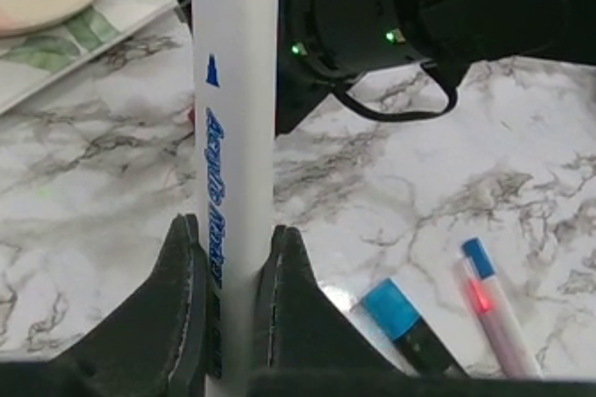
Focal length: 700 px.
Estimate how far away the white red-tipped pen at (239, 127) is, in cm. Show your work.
True size ≈ 1.2 cm
Opposite edges: (196, 127), (274, 127)
Size in the image = 274 − 196 = 78 px
Depth = focal length × true size / size in the image = 700 × 1.2 / 78 = 10.8 cm
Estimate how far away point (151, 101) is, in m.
0.477
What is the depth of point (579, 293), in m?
0.535
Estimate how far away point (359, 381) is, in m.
0.034
